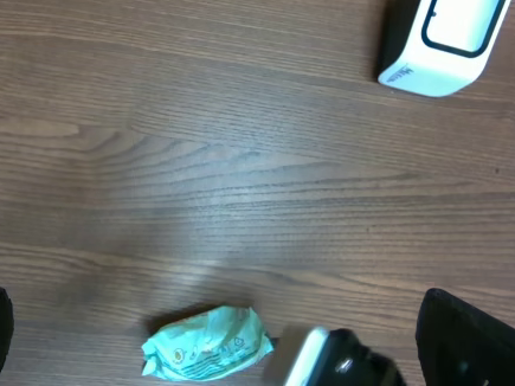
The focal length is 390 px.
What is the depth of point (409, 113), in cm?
43.7
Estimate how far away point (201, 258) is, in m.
0.40
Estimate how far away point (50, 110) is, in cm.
38.4
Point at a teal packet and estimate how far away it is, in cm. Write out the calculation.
Pixel: (205, 346)
Edge pixels: (144, 368), (264, 328)
Size in pixels = sqrt((264 - 144)^2 + (368 - 328)^2) = 126 px
Physical size: about 11.6 cm
Distance = focal length * physical size / size in pixels = 390 * 11.6 / 126 = 35.9 cm
